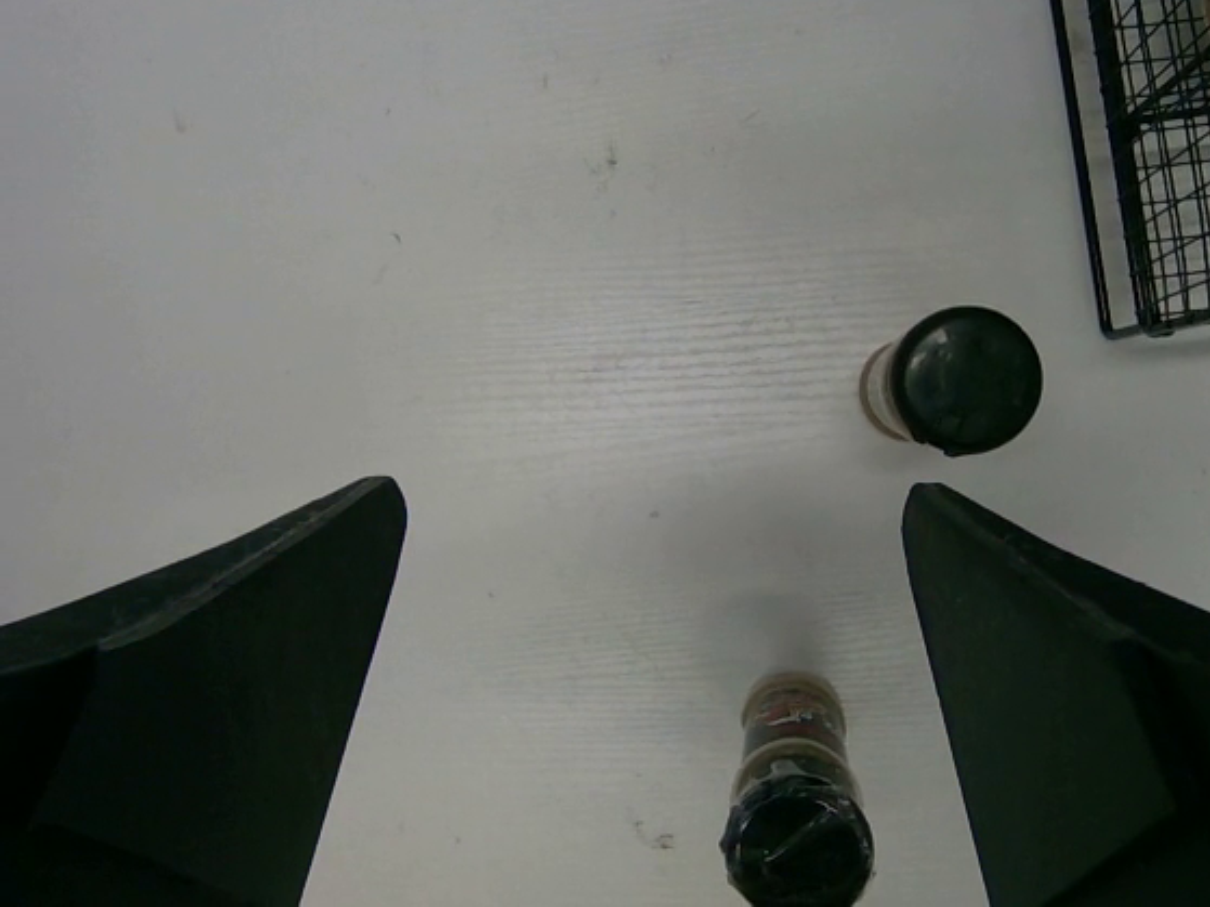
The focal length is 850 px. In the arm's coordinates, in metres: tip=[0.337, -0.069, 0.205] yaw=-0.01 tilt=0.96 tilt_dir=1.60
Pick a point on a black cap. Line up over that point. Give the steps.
Black cap: pixel (964, 375)
Where the gripper would land: (703, 478)
Error right in the image ≈ 0.076 m
Error up in the image ≈ 0.030 m
Image right, in the arm's axes = (cos(yaw), sin(yaw)) = (cos(-0.01), sin(-0.01)) = (1.000, -0.010)
Image up, in the arm's axes = (-sin(yaw), cos(yaw)) = (0.010, 1.000)
Move = error right × image right + error up × image up = 0.076 × (1.000, -0.010) + 0.030 × (0.010, 1.000) = (0.076, 0.029) m
New position = tip + move = (0.337, -0.069) + (0.076, 0.029) = (0.413, -0.040) m
Distance to move = √(0.076² + 0.029²) = 0.081 m
Lined up already (within 0.02 m)? 0.081 ≥ 0.02, so no
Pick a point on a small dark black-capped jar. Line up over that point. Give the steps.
Small dark black-capped jar: pixel (795, 843)
Where the gripper would land: (703, 478)
Error right in the image ≈ 0.029 m
Error up in the image ≈ -0.097 m
Image right, in the arm's axes = (cos(yaw), sin(yaw)) = (cos(-0.01), sin(-0.01)) = (1.000, -0.010)
Image up, in the arm's axes = (-sin(yaw), cos(yaw)) = (0.010, 1.000)
Move = error right × image right + error up × image up = 0.029 × (1.000, -0.010) + (-0.097) × (0.010, 1.000) = (0.028, -0.097) m
New position = tip + move = (0.337, -0.069) + (0.028, -0.097) = (0.365, -0.166) m
Distance to move = √(0.028² + (-0.097)²) = 0.101 m
Lined up already (within 0.02 m)? 0.101 ≥ 0.02, so no
